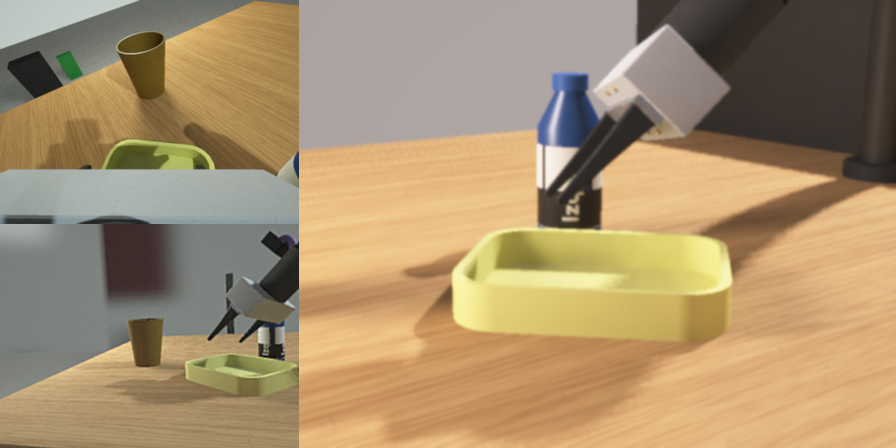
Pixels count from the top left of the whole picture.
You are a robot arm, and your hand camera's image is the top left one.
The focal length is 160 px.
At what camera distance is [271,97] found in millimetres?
289

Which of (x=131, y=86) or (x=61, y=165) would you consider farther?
(x=131, y=86)

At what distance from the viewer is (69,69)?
180.8 centimetres

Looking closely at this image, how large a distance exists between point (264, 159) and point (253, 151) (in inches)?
0.61

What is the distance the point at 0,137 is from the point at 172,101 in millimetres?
382

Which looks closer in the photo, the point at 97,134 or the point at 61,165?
the point at 61,165

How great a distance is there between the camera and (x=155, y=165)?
0.24m

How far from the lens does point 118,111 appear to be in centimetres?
33.7

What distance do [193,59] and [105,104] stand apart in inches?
10.14

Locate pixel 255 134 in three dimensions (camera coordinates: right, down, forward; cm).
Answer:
(16.4, 3.5, 24.6)

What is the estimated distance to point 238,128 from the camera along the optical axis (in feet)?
0.85

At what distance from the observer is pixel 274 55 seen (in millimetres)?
373

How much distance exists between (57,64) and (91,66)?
631 mm

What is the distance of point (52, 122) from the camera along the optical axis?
350 mm

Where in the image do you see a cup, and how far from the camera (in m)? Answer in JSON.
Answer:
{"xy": [145, 63], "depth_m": 0.271}

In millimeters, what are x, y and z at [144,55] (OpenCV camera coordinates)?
(-8, -92, 259)

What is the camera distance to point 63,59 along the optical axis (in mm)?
1725

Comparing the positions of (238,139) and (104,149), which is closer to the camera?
(238,139)
